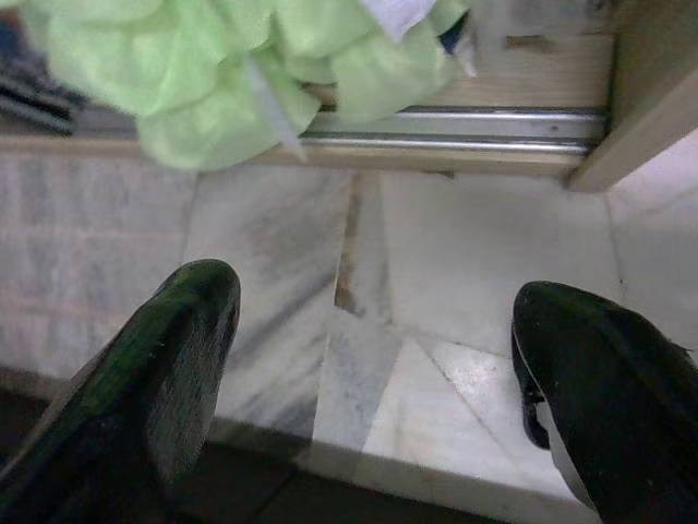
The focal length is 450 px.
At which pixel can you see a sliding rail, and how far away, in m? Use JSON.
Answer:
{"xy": [457, 126], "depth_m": 0.577}

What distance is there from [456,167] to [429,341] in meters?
0.257

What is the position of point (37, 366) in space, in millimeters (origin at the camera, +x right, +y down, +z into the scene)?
(-623, 207, 870)

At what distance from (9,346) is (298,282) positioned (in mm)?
653

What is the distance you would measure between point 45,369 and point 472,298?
2.709 feet

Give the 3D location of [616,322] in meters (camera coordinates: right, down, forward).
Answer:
(0.043, 0.010, 0.072)

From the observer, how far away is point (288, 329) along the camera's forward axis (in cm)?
71.1

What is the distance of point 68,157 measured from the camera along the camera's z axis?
832 millimetres

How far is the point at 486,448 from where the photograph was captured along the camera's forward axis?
630 mm

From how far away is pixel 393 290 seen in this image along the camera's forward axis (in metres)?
0.677

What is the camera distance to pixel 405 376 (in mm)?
662

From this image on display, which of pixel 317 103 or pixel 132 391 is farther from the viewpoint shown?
pixel 317 103

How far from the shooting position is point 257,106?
0.460m

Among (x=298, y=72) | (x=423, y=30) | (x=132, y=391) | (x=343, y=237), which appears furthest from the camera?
(x=343, y=237)

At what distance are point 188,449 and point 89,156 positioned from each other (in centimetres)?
90.0

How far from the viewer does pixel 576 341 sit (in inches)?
3.09

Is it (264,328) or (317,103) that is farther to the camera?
(264,328)

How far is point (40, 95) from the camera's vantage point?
26.49 inches
